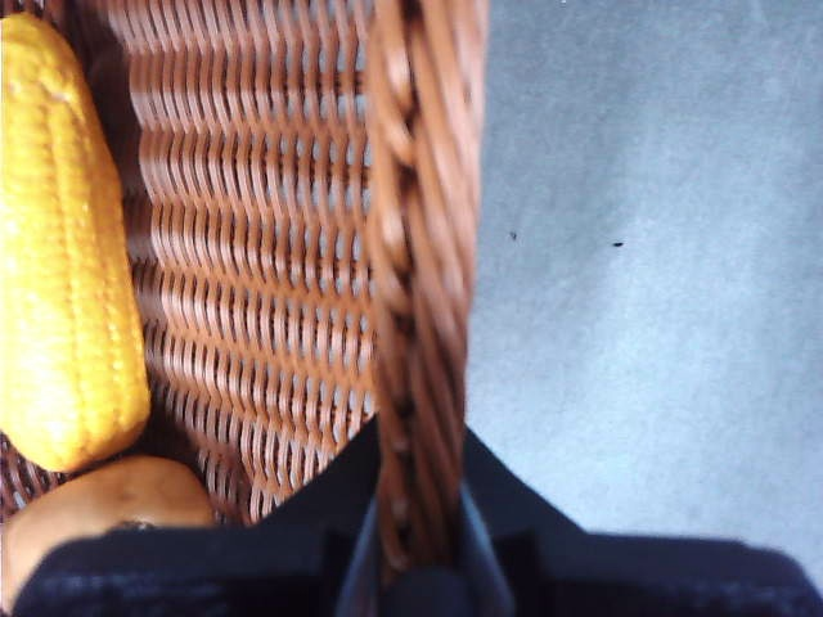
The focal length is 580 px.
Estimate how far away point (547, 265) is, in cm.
30.2
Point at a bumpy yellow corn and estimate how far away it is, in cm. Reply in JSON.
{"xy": [64, 259], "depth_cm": 17.5}
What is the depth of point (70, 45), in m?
0.198
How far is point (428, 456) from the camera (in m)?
0.093
